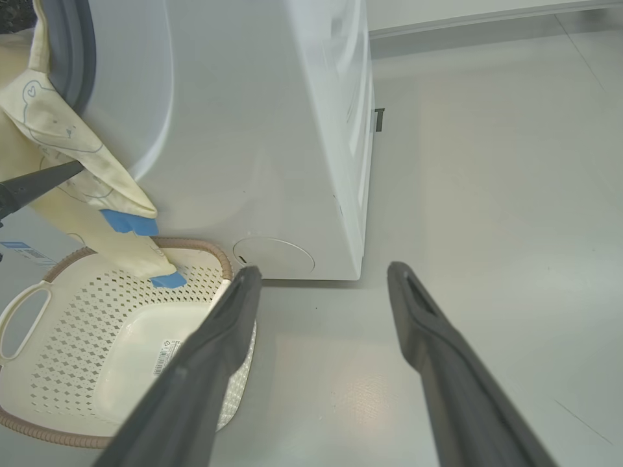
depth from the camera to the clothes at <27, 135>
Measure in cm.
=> around 30.4 centimeters
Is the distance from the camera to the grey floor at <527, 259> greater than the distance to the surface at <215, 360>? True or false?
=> true
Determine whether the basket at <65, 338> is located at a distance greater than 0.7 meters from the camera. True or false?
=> false
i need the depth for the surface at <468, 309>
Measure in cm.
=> around 40.8 centimeters
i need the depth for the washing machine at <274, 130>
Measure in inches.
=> around 9.9 inches
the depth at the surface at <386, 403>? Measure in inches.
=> around 14.5 inches
